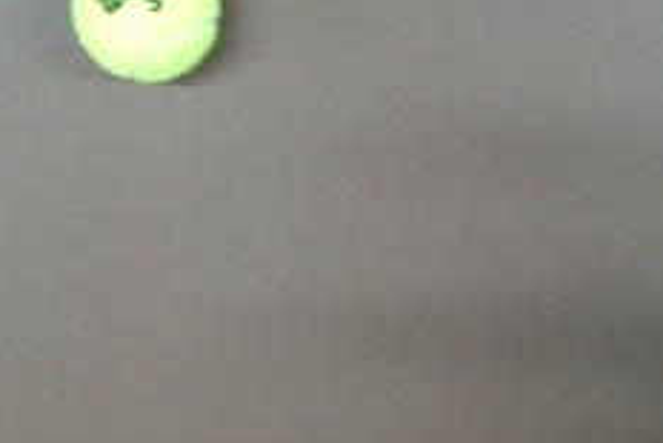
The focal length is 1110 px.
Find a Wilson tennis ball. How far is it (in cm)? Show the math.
Location: (144, 1)
Opposite edges: (72, 10), (221, 10)
Span in the image = 221 - 72 = 149 px
Actual span: about 6.9 cm
Depth = focal length * actual span / span in the image = 1110 * 6.9 / 149 = 51.4 cm
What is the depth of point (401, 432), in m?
0.621
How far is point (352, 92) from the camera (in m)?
0.580
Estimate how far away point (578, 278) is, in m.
0.605
